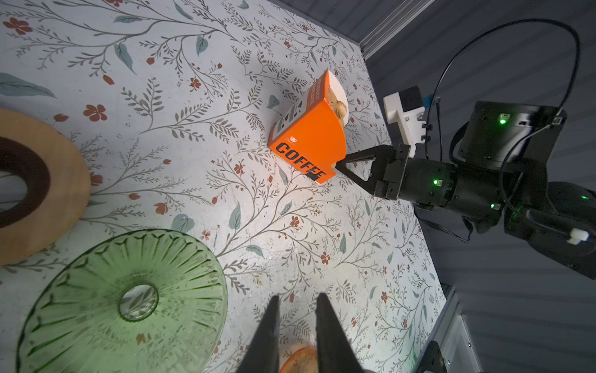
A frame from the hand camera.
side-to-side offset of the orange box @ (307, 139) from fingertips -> right: 1.6cm
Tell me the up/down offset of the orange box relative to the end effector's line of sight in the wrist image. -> up: 1.6cm
